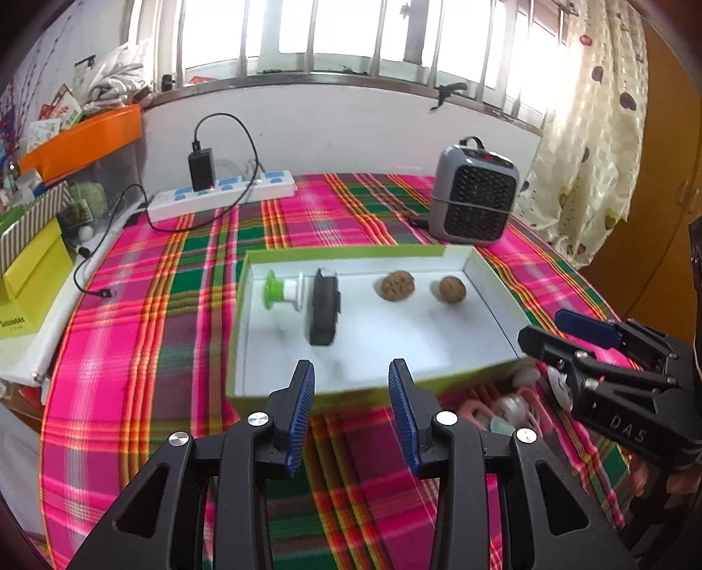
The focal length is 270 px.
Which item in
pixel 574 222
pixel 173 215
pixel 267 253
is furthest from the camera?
pixel 574 222

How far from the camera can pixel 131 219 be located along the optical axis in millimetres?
353

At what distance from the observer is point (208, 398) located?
0.166 metres

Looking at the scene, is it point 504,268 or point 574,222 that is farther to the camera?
point 574,222

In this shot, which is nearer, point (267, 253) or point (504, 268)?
point (267, 253)

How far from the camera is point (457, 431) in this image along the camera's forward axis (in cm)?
6.9

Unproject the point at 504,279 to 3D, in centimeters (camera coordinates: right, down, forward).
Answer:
(19.4, -2.5, 30.4)

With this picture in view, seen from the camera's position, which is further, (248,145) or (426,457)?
(248,145)

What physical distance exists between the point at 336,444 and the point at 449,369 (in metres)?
0.106

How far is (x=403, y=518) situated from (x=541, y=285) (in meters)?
0.332

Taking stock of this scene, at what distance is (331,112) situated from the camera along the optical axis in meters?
0.466

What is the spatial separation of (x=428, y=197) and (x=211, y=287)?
407mm

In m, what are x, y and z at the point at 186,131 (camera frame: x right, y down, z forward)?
(-0.344, -0.349, 0.408)

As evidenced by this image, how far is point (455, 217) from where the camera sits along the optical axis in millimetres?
311

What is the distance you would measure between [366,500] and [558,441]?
16.6cm

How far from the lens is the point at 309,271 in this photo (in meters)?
0.262

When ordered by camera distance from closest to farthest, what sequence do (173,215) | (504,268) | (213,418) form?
(213,418), (504,268), (173,215)

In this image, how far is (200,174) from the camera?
34.9 cm

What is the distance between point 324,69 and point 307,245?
0.437 metres

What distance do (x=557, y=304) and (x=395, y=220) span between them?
0.853 ft

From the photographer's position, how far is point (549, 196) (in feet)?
2.010

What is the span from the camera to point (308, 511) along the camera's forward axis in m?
0.122

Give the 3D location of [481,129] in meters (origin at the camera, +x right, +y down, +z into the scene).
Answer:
(0.334, -0.430, 0.532)
